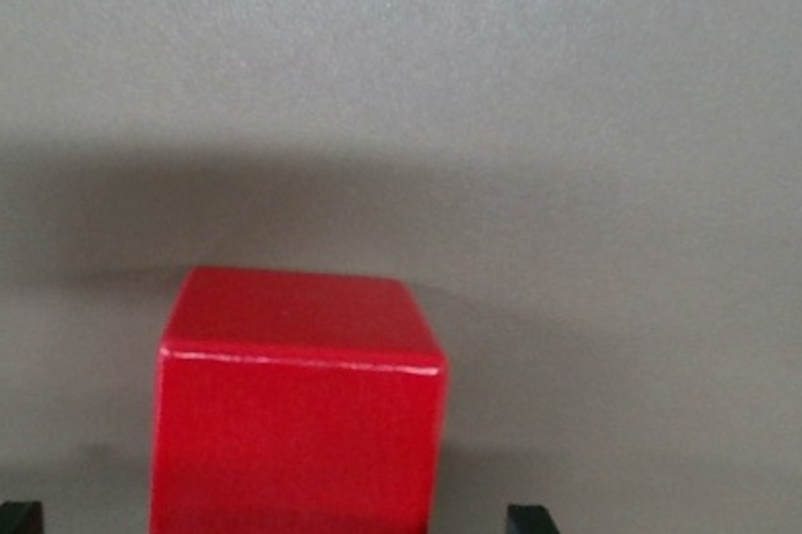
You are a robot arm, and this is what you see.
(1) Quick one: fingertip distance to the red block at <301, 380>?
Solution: 0.058 meters
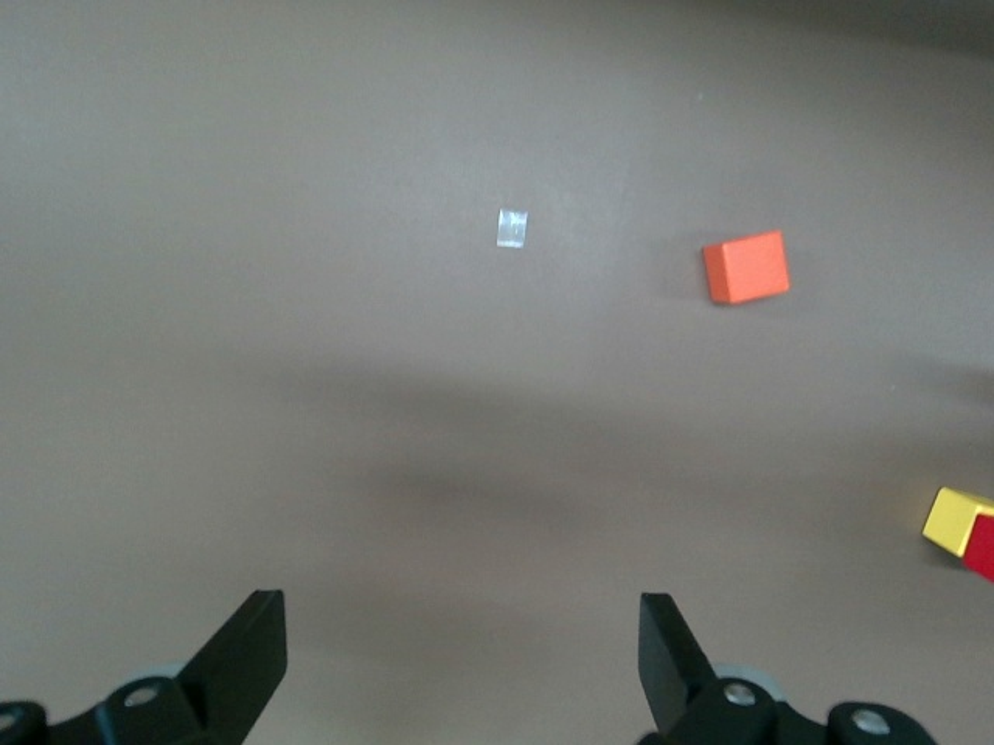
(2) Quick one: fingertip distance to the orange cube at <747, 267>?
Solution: 0.413 meters
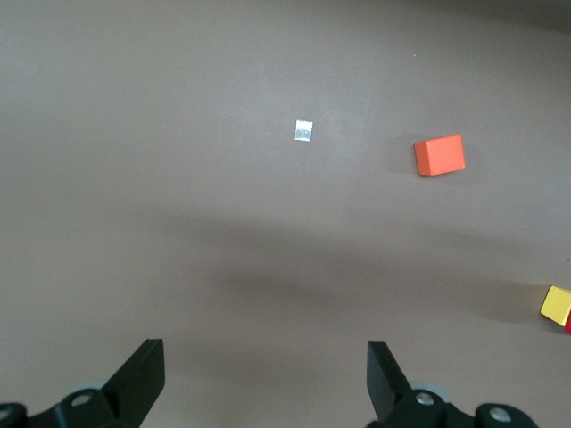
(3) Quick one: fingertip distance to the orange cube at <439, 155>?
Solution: 0.412 meters
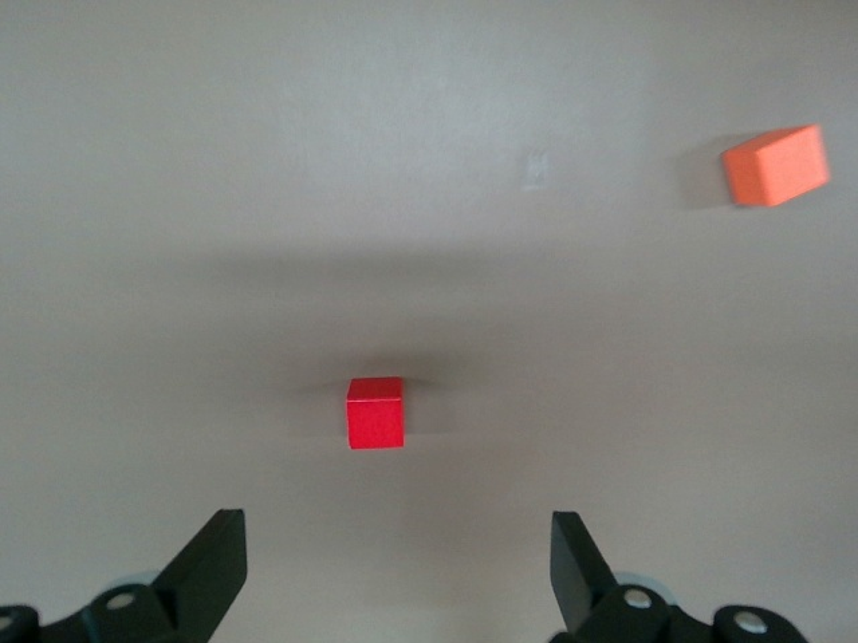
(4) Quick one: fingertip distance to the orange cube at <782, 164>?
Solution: 0.428 meters
